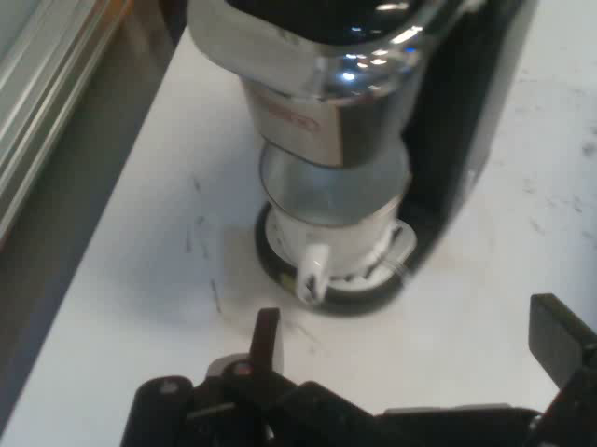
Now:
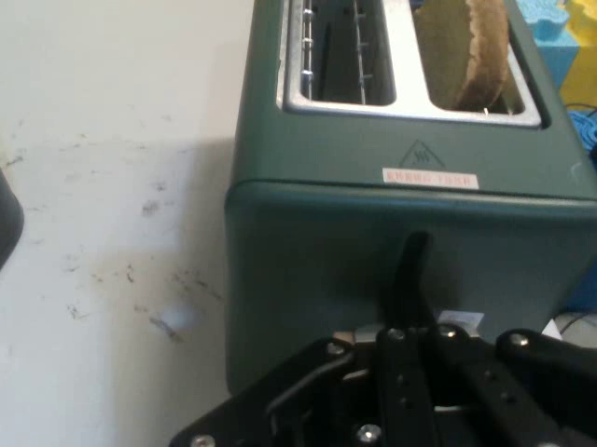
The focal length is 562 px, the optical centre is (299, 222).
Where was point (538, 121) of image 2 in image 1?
out of view
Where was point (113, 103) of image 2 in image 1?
[547, 43]
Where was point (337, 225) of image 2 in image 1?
out of view
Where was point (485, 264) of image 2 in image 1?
out of view
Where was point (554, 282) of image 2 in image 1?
out of view
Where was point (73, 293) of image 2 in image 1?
[533, 211]
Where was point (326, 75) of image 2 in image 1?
out of view
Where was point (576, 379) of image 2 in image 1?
out of view
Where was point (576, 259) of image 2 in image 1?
out of view
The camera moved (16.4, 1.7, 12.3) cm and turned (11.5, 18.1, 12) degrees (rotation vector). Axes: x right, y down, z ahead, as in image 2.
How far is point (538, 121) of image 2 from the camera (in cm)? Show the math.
Match in image 1: out of view, so can't triangulate
Depth by eye ≈ 20.1 cm
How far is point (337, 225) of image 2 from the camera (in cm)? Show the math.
Match in image 1: out of view, so can't triangulate
Depth by eye ≈ 17.5 cm
